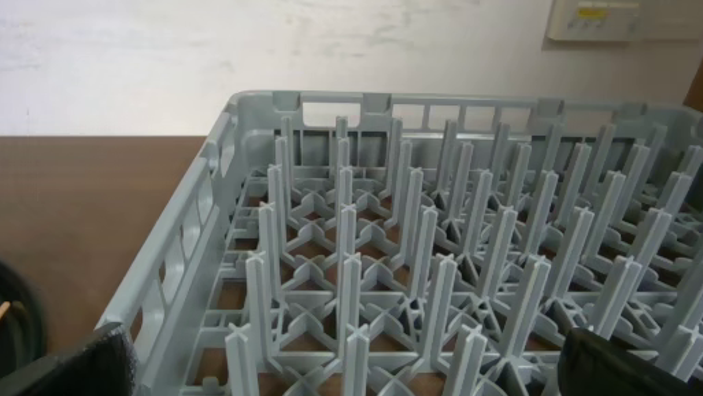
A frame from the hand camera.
The point at <144, 321> lies at roughly twenty-two centimetres from the camera.
The camera is separated from the point at <596, 3> by sixty centimetres.
For the point at <518, 256> versus the point at <321, 293>, the deeper object is the point at <518, 256>.
In this image, the depth of the point at <381, 295> is roughly thirty-three centimetres.
The camera is separated from the point at <441, 191> by forty-seven centimetres.
